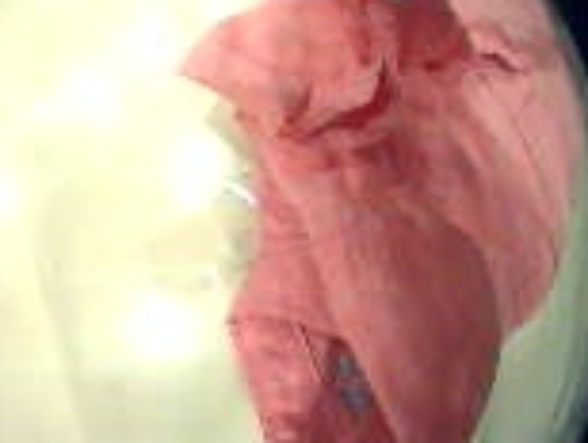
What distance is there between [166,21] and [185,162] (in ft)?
0.32

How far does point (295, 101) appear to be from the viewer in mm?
100

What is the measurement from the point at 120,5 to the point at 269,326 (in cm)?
22.5

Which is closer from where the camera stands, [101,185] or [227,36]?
[227,36]

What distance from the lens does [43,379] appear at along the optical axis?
13.5 centimetres

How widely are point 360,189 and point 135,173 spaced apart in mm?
119

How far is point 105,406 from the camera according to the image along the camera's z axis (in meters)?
0.14

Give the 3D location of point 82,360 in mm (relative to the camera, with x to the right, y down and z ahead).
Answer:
(-130, 98, 142)

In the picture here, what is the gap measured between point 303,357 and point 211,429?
8.0cm

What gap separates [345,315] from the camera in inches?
4.08

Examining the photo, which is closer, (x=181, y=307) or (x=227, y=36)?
(x=227, y=36)

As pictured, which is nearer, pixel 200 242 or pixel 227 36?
pixel 227 36

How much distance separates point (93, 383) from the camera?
0.472 feet

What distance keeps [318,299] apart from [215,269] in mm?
62

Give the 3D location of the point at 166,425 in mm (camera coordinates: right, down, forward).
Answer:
(-67, 138, 154)

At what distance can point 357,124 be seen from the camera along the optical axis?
0.11m

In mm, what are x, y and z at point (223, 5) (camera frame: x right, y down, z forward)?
(-25, -134, 160)

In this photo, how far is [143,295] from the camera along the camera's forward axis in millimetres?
150

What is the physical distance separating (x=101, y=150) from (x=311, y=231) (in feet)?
0.43

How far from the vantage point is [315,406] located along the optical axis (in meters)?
0.14

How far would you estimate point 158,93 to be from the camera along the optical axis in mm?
152
